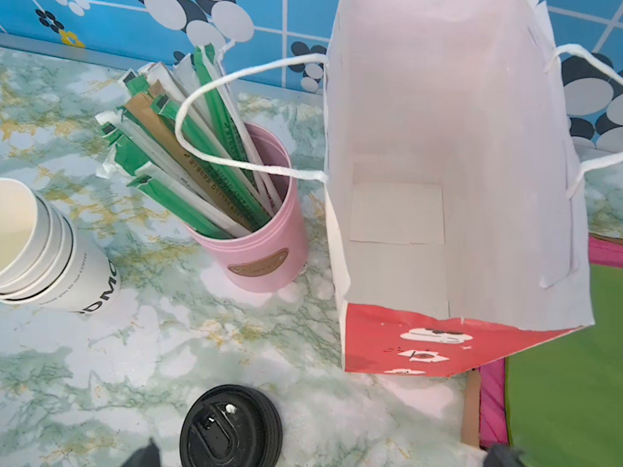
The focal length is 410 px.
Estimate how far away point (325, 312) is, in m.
0.45
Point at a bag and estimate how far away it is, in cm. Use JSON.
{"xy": [418, 283], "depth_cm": 46.0}
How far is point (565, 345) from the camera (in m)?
0.38
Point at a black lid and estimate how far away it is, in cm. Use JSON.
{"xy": [230, 439], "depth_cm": 36.6}
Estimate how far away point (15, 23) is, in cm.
63.2
